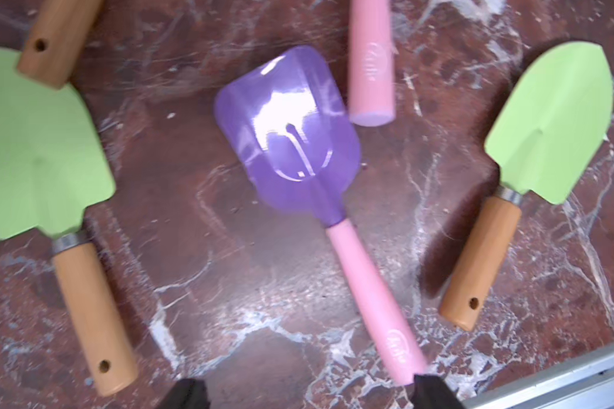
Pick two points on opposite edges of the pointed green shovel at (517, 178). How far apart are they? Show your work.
Actual size ≈ 18.7 cm
Edges: (442, 299), (600, 47)
Apparent size = √((600 - 442)² + (299 - 47)²) = 297 px
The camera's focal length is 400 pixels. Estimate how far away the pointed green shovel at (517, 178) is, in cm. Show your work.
Distance from the camera = focal length × actual size / apparent size = 400 × 18.7 / 297 = 25.2 cm
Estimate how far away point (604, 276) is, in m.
0.287
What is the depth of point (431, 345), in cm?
27.9
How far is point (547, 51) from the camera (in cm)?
26.2
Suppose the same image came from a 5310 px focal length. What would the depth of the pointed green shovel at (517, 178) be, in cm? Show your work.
Distance from the camera = focal length × actual size / apparent size = 5310 × 18.7 / 297 = 334.3 cm
